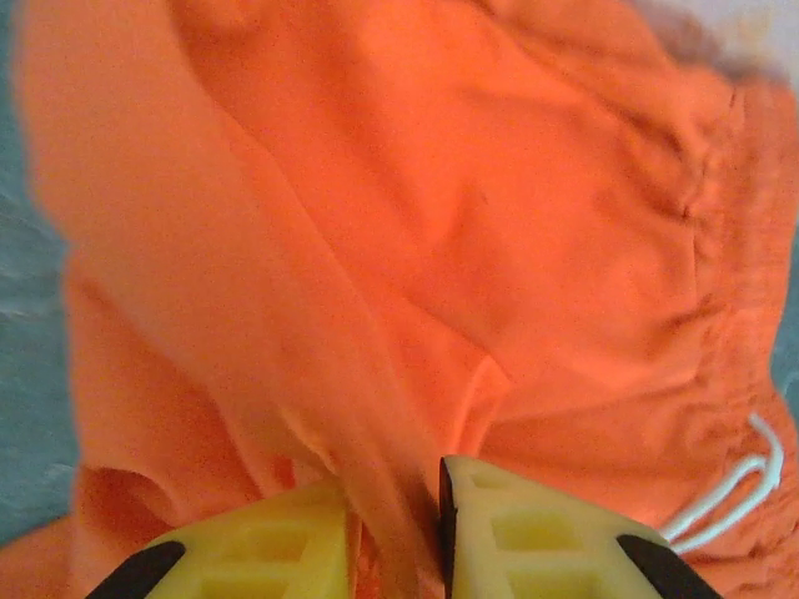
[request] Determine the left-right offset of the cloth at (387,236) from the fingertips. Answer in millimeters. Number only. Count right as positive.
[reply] -5
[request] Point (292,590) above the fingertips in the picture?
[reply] no
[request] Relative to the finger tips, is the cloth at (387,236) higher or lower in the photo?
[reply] higher
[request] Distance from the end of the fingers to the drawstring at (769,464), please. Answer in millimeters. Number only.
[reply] 213
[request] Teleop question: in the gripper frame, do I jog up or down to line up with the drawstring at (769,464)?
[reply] down
